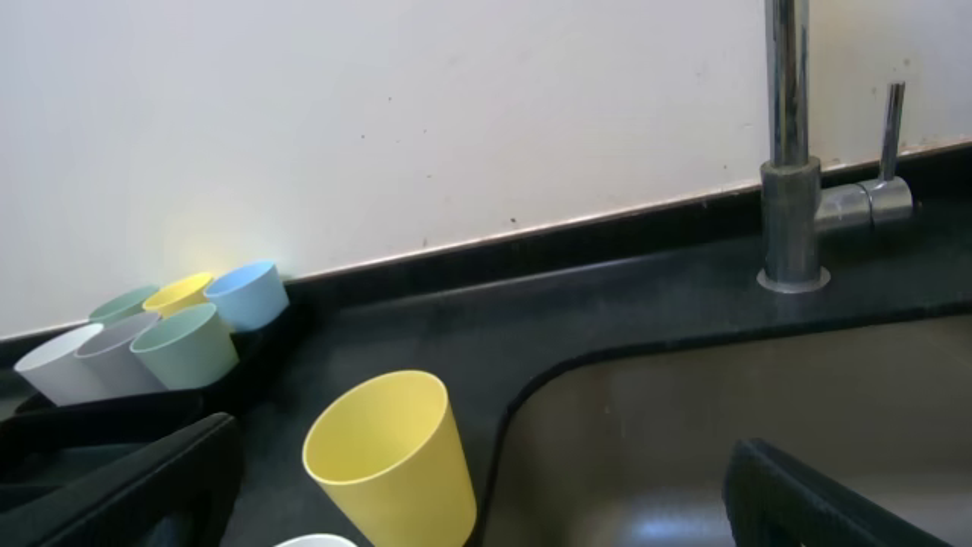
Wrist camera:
Operator: Which one, the yellow cup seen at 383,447 or the faucet, is not the rightmost of the two?
[A] the faucet
[B] the yellow cup
Robot: B
Operator: To measure how far the yellow cup is from the gripper, holding the tape's zero end at the gripper, which way would the tape run as seen from the camera, right or left?
[A] left
[B] right
Robot: A
Operator: Which of the image's two halves, right or left, should you print if you want the part of the black tray seen at 265,344 out of the print?
[A] left
[B] right
Robot: B
Operator: Scrolling through this picture from its lower end, which of the faucet or the yellow cup do you come across first?
[A] the faucet
[B] the yellow cup
Robot: B
Operator: After giving the photo a quarter turn to the right, is the gripper above or below the faucet?
[A] above
[B] below
Robot: A
